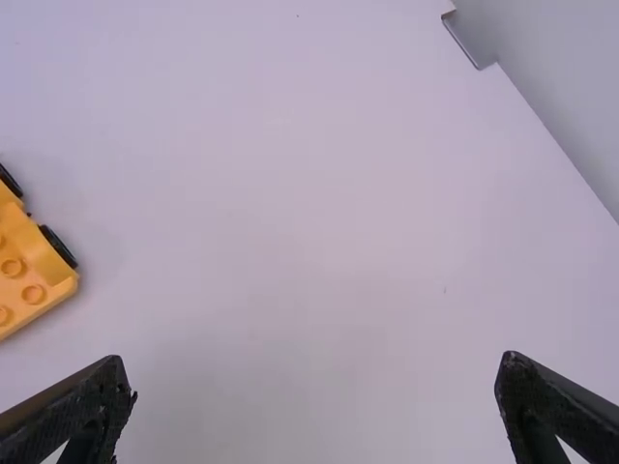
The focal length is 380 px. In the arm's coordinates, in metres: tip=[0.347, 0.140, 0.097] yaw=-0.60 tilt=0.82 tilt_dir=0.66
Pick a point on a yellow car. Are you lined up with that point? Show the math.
Yellow car: at (37, 266)
Where the gripper would land if it went straight down: (240, 368)
Offset right in the image ≈ -0.100 m
Offset up in the image ≈ 0.045 m
Image right, in the arm's axes = (cos(yaw), sin(yaw)) = (cos(-0.60), sin(-0.60)) = (0.825, -0.565)
Image up, in the arm's axes = (-sin(yaw), cos(yaw)) = (0.565, 0.825)
Move = offset right × image right + offset up × image up = -0.100 × (0.825, -0.565) + 0.045 × (0.565, 0.825) = (-0.057, 0.094) m
New position = tip + move = (0.347, 0.140) + (-0.057, 0.094) = (0.290, 0.234) m
Length of the move = √((-0.057)² + 0.094²) = 0.110 m
Lined up (within 0.02 m)? 0.110 ≥ 0.02, so no
